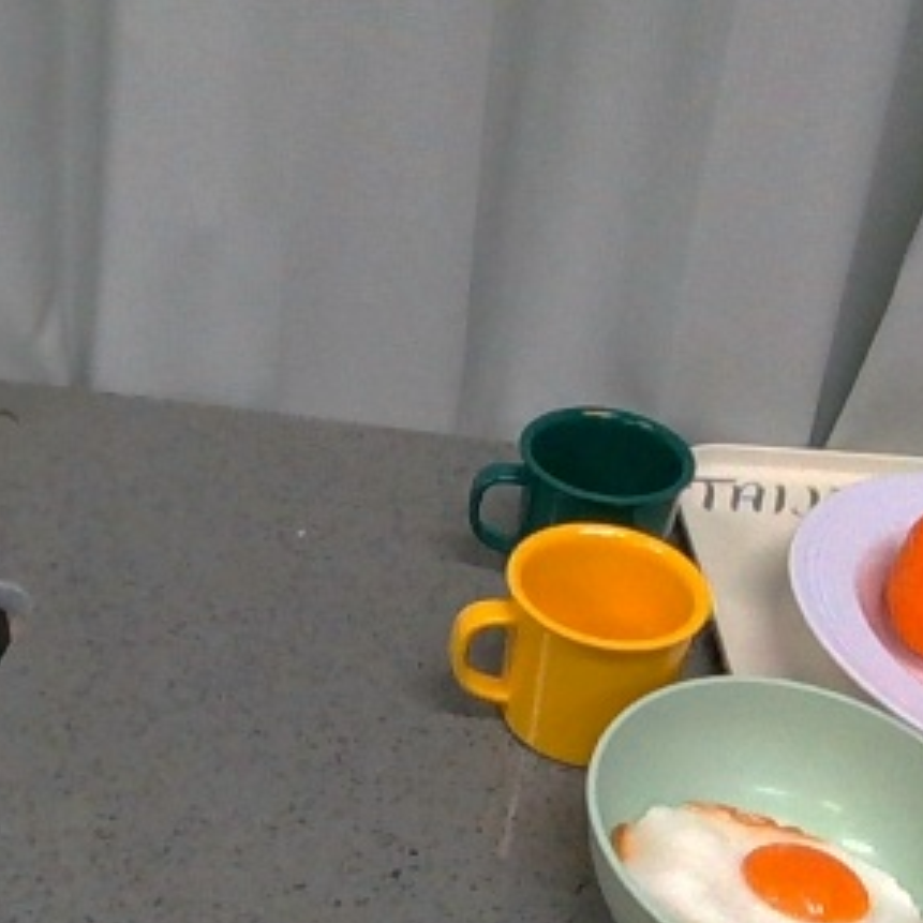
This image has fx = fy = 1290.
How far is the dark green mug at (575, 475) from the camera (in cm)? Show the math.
Real size ≈ 9.9 cm
Opposite edges: (470, 486), (694, 463)
Size in the image = √((694 - 470)² + (486 - 463)²) = 225 px
Distance = focal length · real size / size in the image = 1290 · 9.9 / 225 = 56.8 cm
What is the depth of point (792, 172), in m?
0.59
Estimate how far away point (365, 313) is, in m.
0.67
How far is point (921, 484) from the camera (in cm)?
63.5
